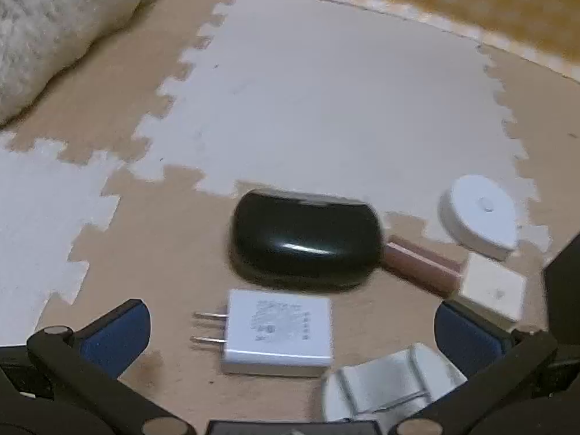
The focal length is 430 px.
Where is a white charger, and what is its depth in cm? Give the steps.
Pixel: (276, 332)
Opposite edges: (260, 374), (265, 291)
Size in the image = sqrt((265 - 260)^2 + (374 - 291)^2) = 83 px
True size: about 3.7 cm
Distance from the camera = focal length * true size / size in the image = 430 * 3.7 / 83 = 19.2 cm
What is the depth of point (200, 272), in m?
0.218
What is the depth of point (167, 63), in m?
0.327
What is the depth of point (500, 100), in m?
0.372
